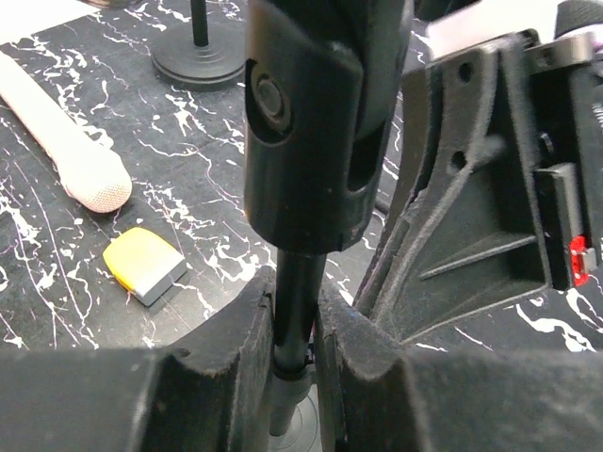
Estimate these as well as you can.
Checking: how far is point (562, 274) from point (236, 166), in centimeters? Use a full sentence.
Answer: The distance from point (562, 274) to point (236, 166) is 29.7cm.
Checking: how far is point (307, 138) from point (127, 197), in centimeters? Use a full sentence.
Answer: The distance from point (307, 138) to point (127, 197) is 30.9cm.
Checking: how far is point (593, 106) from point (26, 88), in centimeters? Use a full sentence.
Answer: The distance from point (593, 106) to point (26, 88) is 43.3cm.
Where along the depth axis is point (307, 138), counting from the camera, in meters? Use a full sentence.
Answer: The estimated depth of point (307, 138) from the camera is 0.066m.
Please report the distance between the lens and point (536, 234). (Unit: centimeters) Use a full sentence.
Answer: Along the camera's viewing axis, point (536, 234) is 15.5cm out.
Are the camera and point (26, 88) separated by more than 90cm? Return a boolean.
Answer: False
